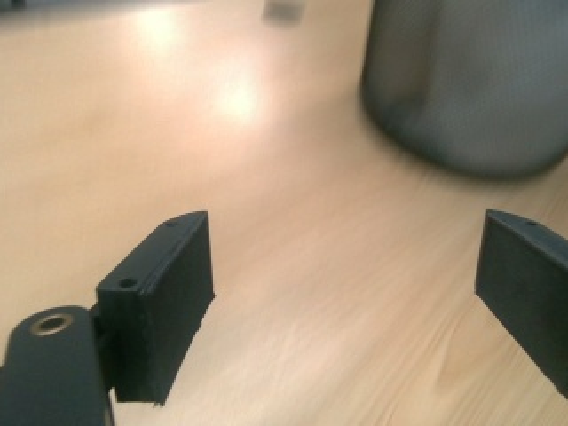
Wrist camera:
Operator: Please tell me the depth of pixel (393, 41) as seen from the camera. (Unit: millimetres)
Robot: 277 millimetres
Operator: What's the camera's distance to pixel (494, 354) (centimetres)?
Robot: 21 centimetres
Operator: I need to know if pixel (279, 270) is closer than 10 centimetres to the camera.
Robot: no
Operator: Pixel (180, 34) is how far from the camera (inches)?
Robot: 17 inches
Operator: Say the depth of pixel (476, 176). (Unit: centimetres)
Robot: 30 centimetres
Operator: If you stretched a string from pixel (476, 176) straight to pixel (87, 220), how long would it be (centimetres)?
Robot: 29 centimetres
